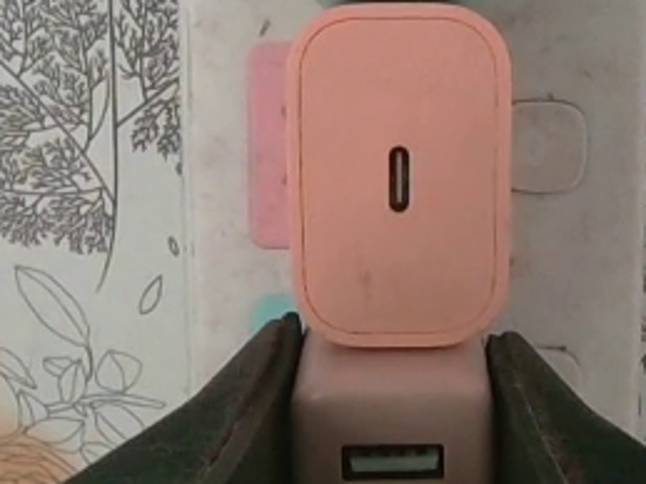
A string stretched from point [612, 23] to point [465, 480] would measure 0.08m.
A straight line from point [395, 215] to point [96, 165] would be 0.10m long.
From the camera's viewpoint, the farther of point [612, 23] and point [138, 353] is point [138, 353].
The distance from the camera to point [395, 215] is 0.12m.
The distance between the lens and point [96, 165] is 0.20m.
From the lens, point [465, 480] is about 0.12m away.
